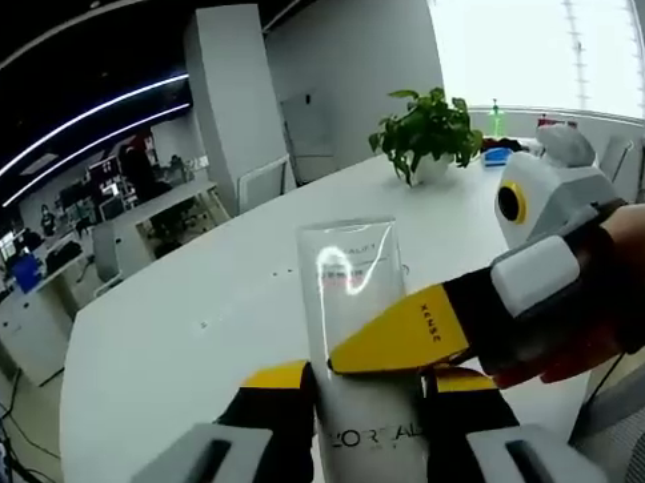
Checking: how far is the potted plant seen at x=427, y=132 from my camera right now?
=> About 786 millimeters.
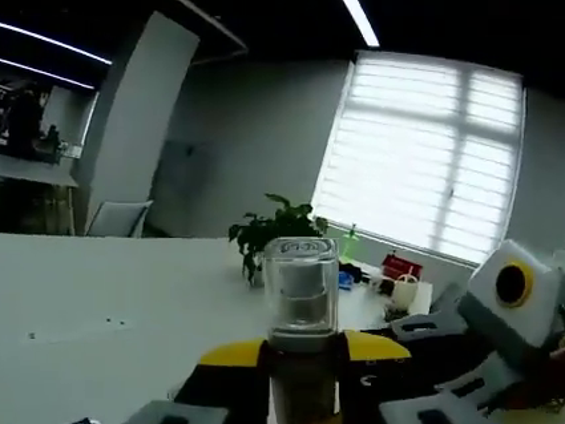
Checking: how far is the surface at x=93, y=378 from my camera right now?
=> About 334 millimeters.
